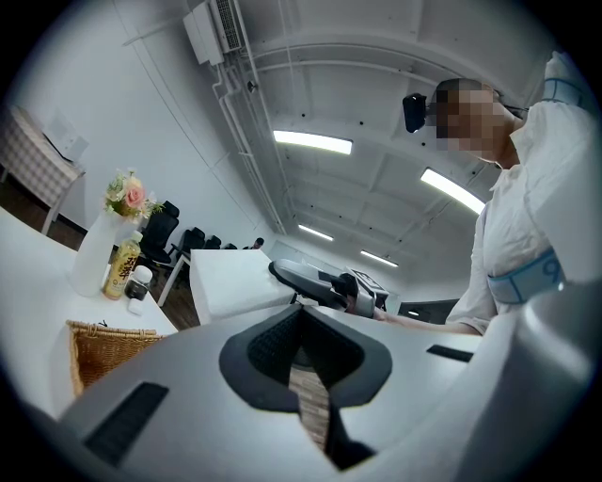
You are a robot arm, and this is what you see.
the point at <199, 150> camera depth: 1.93 m
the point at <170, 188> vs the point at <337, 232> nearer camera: The point at <170, 188>
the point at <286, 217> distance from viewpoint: 5.62 m
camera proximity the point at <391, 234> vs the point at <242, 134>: The point at <242, 134>
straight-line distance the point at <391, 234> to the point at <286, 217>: 3.85 m
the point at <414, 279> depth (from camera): 4.20 m
